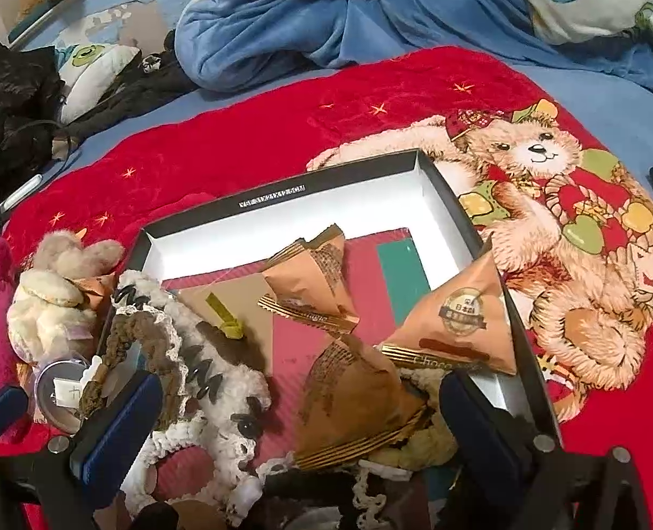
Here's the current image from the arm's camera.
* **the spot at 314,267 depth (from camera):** 5.9 inches
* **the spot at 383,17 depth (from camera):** 18.1 inches
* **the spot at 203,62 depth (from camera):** 18.2 inches
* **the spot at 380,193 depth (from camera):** 8.5 inches
